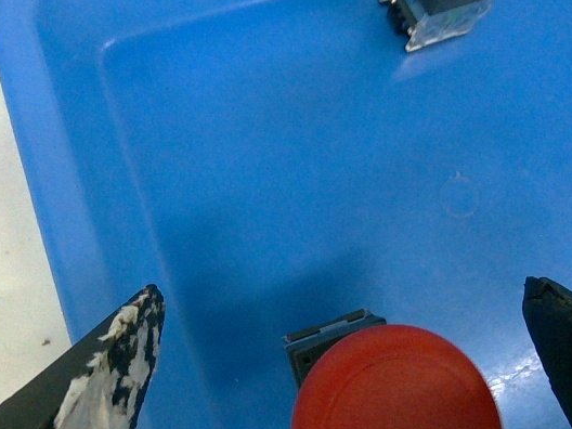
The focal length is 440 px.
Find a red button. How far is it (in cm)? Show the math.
Pixel: (394, 394)
Endpoints: (301, 387), (488, 387)
Apparent span = 488 − 301 = 187 px
True span ≈ 3.3 cm
Distance = focal length × true span / apparent span = 440 × 3.3 / 187 = 7.8 cm
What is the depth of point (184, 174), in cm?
15.0
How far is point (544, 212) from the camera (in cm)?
16.7
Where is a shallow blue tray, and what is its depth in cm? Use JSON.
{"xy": [51, 146], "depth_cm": 12.0}
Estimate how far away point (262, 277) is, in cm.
14.5
